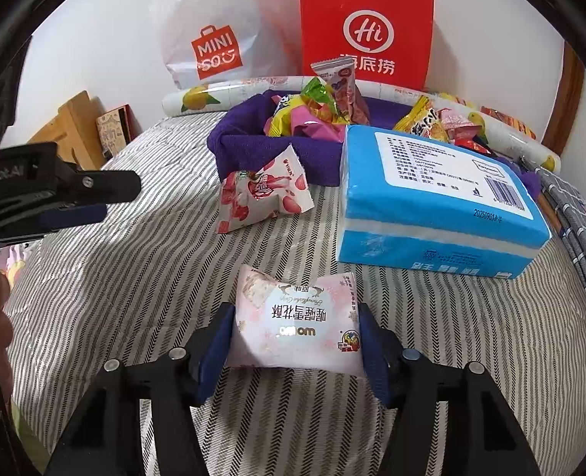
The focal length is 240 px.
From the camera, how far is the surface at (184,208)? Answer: 18.8 centimeters
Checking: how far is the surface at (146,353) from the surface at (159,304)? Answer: 3.2 centimeters
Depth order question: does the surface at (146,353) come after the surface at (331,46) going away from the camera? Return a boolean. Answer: false
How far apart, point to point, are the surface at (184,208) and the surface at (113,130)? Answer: 68.8 centimeters
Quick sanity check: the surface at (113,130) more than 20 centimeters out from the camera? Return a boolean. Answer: true
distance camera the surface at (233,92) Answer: 33.5 centimeters
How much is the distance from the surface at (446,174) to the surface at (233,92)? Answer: 35.8 centimeters
